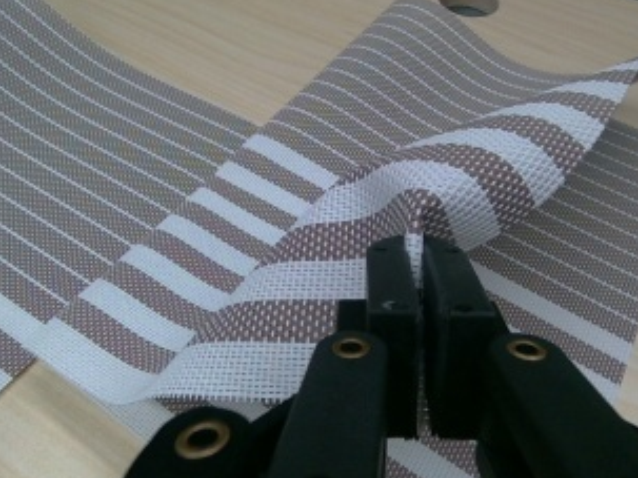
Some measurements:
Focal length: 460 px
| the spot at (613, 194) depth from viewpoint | 9.7 inches |
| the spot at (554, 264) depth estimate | 8.8 inches |
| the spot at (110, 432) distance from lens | 7.6 inches |
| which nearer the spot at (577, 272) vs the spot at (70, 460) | The spot at (70, 460) |
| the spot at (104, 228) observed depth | 9.7 inches |
